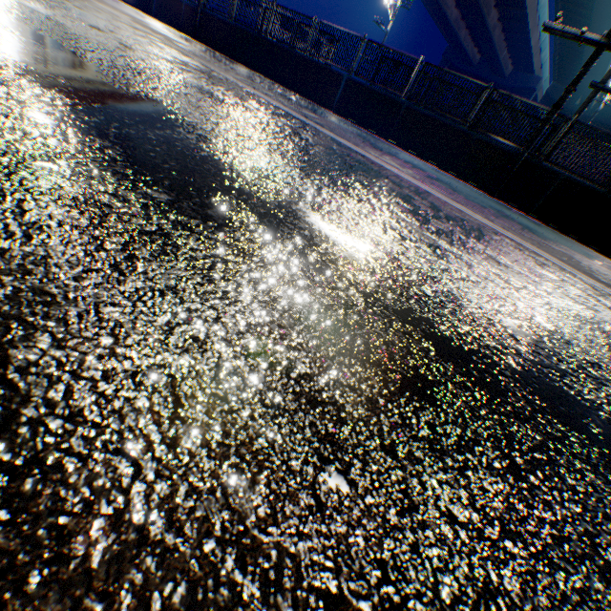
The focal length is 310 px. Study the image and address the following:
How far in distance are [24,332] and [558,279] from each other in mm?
4063

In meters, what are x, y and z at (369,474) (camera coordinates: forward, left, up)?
(0.61, -0.13, -0.34)

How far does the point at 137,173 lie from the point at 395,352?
124 centimetres

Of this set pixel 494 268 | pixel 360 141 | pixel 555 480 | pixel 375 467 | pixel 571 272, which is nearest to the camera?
pixel 375 467

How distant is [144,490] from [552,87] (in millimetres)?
65903

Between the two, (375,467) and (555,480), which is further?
(555,480)

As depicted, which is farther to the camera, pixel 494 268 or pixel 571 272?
pixel 571 272

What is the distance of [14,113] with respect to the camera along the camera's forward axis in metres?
1.25

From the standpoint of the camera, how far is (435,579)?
20.1 inches

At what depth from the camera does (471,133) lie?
9.98m

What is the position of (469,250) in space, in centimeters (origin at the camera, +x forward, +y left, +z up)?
(255, -137, 46)

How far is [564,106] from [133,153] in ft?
211

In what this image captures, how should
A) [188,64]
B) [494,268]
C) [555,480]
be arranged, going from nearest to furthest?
[555,480], [494,268], [188,64]

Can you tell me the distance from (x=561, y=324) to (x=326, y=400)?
6.57ft

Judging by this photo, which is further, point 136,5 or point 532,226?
point 136,5

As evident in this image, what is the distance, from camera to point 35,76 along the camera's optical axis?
171cm

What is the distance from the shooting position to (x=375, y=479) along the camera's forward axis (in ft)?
2.00

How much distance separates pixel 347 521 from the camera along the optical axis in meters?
0.53

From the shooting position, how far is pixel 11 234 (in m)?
0.74

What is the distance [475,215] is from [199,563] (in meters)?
5.29

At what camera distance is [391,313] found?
3.85 feet

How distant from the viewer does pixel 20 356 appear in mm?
530

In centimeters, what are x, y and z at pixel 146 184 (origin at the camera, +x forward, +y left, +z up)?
(121, 63, 48)
